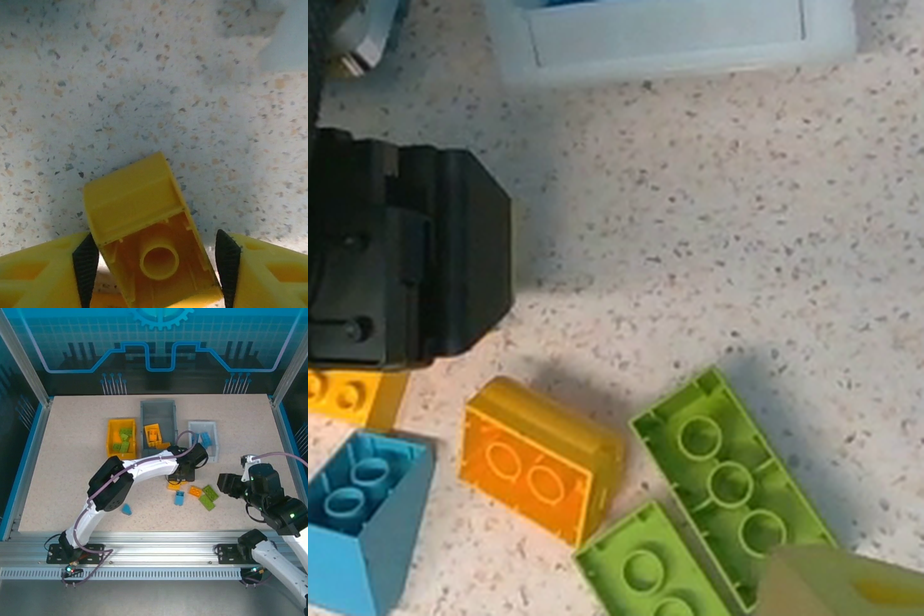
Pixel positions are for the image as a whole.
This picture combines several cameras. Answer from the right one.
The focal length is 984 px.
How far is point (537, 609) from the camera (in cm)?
31.2
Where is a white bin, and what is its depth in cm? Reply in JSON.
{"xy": [674, 38], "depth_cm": 32.4}
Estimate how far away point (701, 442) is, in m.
0.300
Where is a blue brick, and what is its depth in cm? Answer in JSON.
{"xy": [364, 522], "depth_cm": 32.0}
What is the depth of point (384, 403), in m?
0.346
